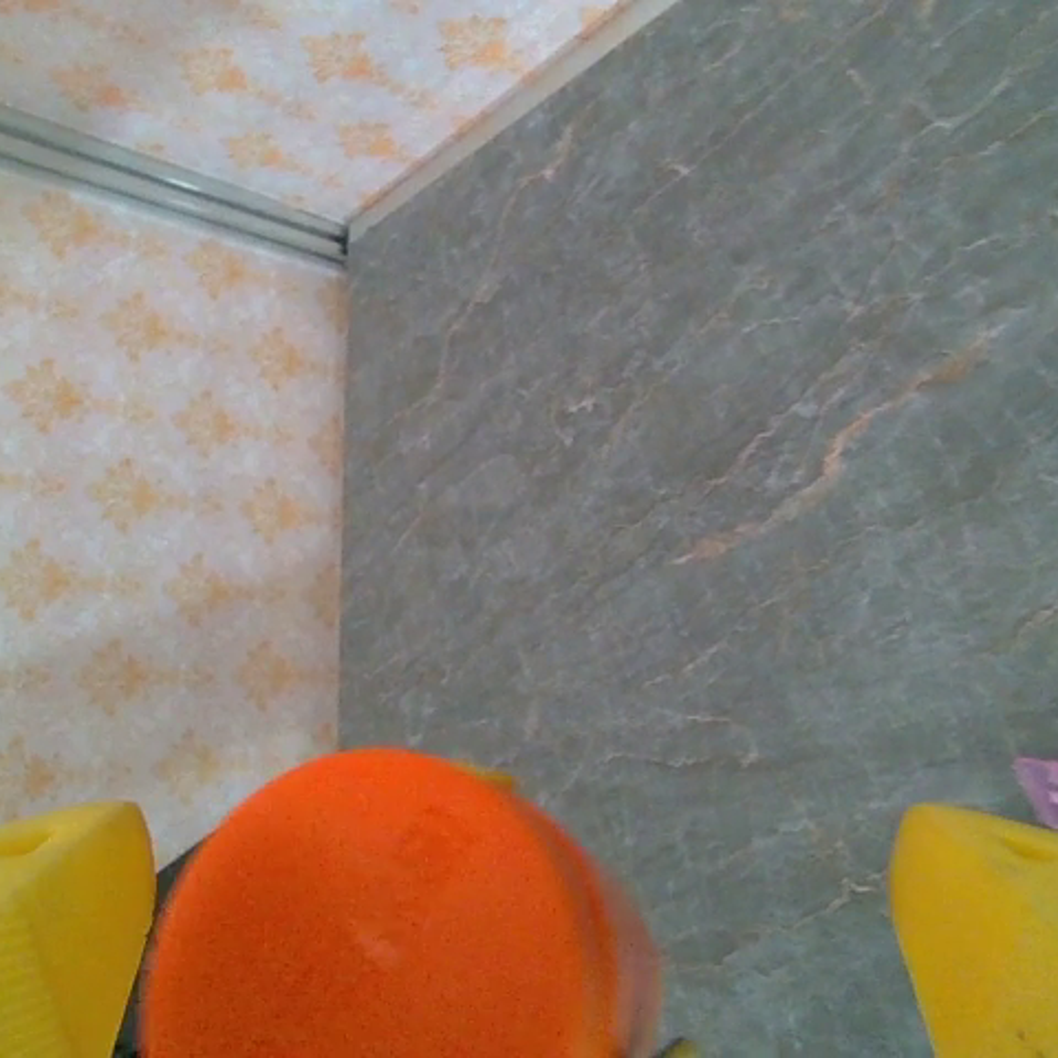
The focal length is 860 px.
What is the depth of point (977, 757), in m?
0.323
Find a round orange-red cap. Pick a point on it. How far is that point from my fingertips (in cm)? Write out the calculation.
Where the fingertips would meet: at (523, 845), depth ≈ 9.3 cm
Round orange-red cap: at (382, 909), depth ≈ 9.4 cm
Ahead = object depth − fingertip depth = 9.4 − 9.3 = 0.1 cm
Right of the fingertips ≈ -1.6 cm
Down from the fingertips ≈ 0.7 cm
Straight-line distance = √(ahead² + right² + down²) = √(0.1² + (-1.6)² + 0.7²) = 1.7 cm
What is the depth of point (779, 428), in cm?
40.5
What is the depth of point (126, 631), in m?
0.676
